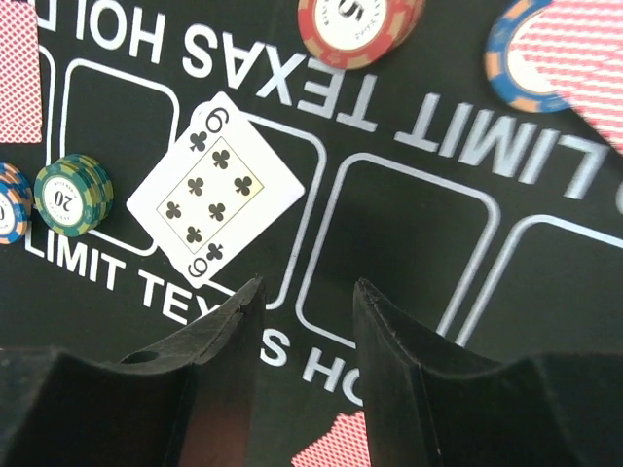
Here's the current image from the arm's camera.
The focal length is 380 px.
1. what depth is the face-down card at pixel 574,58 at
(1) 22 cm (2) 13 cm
(2) 13 cm
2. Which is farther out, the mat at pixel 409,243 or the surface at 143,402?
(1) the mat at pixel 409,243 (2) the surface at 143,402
(1) the mat at pixel 409,243
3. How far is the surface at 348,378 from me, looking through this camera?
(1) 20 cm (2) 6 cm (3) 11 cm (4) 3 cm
(1) 20 cm
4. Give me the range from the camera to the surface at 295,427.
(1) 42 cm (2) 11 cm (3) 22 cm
(3) 22 cm
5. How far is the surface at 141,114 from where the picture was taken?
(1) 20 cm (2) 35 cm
(1) 20 cm
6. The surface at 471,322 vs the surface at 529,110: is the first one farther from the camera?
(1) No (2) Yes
(2) Yes
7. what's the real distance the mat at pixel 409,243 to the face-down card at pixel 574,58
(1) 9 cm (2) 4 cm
(1) 9 cm
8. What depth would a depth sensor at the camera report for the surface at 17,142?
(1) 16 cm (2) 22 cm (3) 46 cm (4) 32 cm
(2) 22 cm
